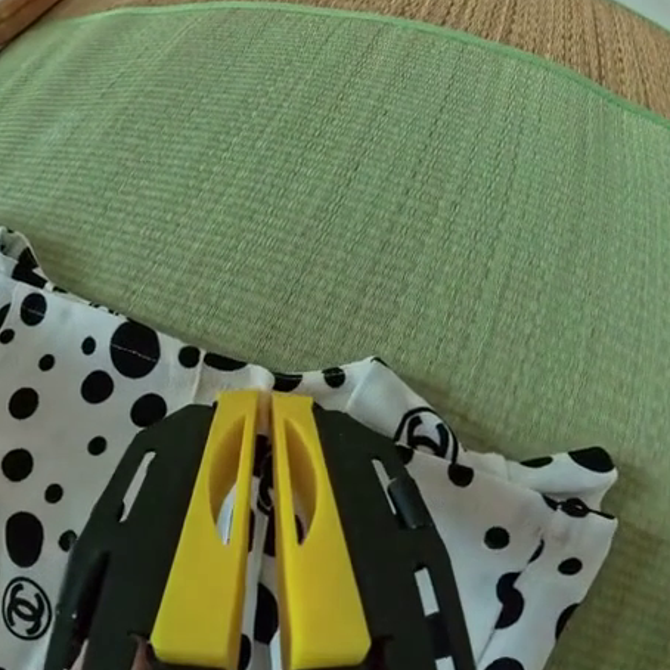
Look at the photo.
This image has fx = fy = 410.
Query: Farther one, pixel (307,81) or pixel (560,242)?
Result: pixel (307,81)
Query: Compute the depth of pixel (588,663) in camera coordinates. Give it in mm. A rough figure will do. Number only.
Result: 160
Query: Let me check the distance from pixel (588,663) to pixel (87,124). Give it in mm. A rough figure will do. Number only.
Result: 551
Query: depth from camera for pixel (19,258)
Give it in mm. A rough figure will do. Number only.
Result: 255
Query: Less than 220 mm between the lens and pixel (87,124)? (yes/no)
Result: no
